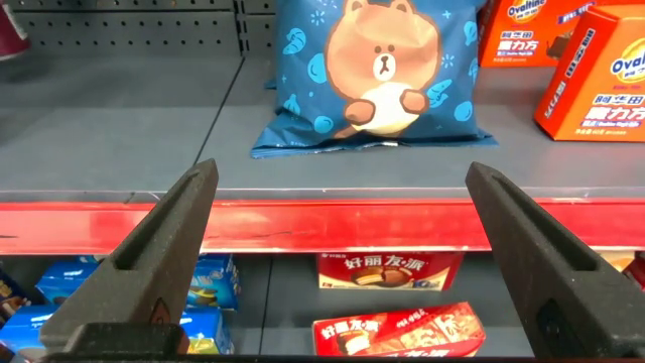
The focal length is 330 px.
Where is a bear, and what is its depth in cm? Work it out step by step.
Position in the image: (384, 40)
Opposite edges: (327, 69), (438, 69)
Size in the image = 438 - 327 = 111 px
Actual size ≈ 8.1 cm
Distance = focal length * actual size / size in the image = 330 * 8.1 / 111 = 24.1 cm
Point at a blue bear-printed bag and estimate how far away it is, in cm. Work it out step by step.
Position in the image: (377, 69)
Opposite edges: (277, 78), (478, 66)
Size in the image = sqrt((478 - 277)^2 + (78 - 66)^2) = 201 px
Actual size ≈ 15.4 cm
Distance = focal length * actual size / size in the image = 330 * 15.4 / 201 = 25.3 cm
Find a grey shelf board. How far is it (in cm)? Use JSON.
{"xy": [300, 304], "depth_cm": 54.8}
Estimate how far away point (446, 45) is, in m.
0.23
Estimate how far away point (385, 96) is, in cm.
24.2
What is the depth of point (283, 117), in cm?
27.8
